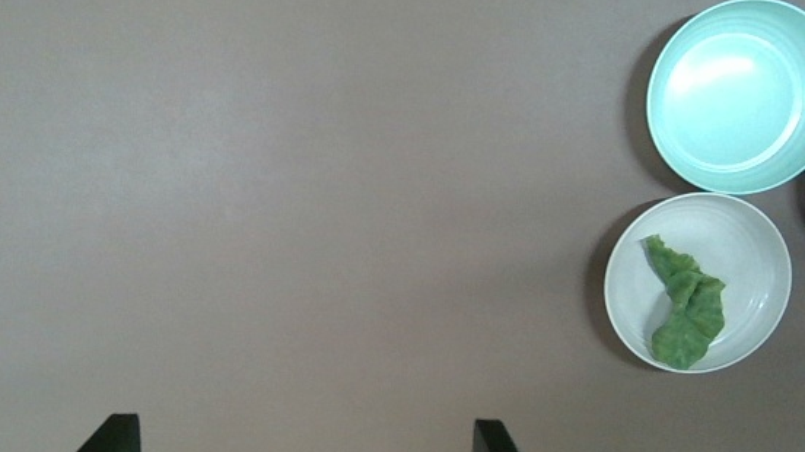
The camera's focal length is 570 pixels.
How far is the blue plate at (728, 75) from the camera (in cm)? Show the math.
Real size ≈ 19.6 cm
Edge pixels: (726, 2), (726, 193)
Size in pixels = 193 - 2 = 191 px
Depth = focal length * real size / size in pixels = 570 * 19.6 / 191 = 58.5 cm
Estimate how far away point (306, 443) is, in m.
0.658
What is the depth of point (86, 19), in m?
0.605
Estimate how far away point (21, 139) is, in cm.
62.2
